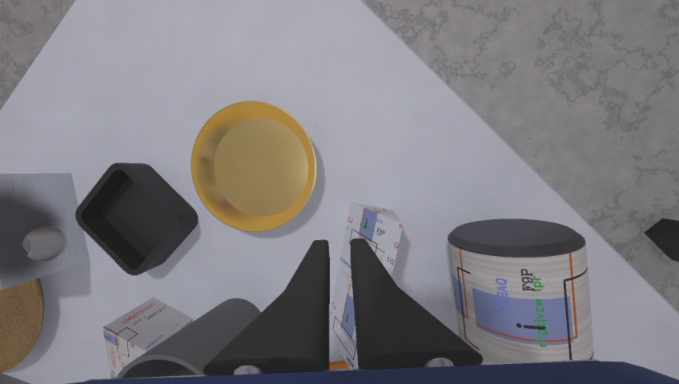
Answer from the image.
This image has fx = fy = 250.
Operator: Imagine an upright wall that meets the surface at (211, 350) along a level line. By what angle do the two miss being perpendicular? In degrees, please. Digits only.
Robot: 83
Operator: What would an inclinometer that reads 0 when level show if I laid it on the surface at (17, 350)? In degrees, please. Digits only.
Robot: 25
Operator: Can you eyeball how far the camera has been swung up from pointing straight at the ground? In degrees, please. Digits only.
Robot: 8
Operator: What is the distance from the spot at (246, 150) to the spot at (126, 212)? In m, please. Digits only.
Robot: 0.130
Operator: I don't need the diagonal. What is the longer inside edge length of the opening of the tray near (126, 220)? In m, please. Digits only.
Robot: 0.069
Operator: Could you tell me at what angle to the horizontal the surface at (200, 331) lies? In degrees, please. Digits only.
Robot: 82
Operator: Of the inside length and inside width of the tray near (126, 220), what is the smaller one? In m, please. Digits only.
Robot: 0.061
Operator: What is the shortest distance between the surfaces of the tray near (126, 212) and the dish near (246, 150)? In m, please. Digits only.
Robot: 0.023
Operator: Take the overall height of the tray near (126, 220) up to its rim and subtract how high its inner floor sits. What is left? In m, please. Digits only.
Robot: 0.018
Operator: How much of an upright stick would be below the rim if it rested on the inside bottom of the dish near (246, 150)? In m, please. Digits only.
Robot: 0.015
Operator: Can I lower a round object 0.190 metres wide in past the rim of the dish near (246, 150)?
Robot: no
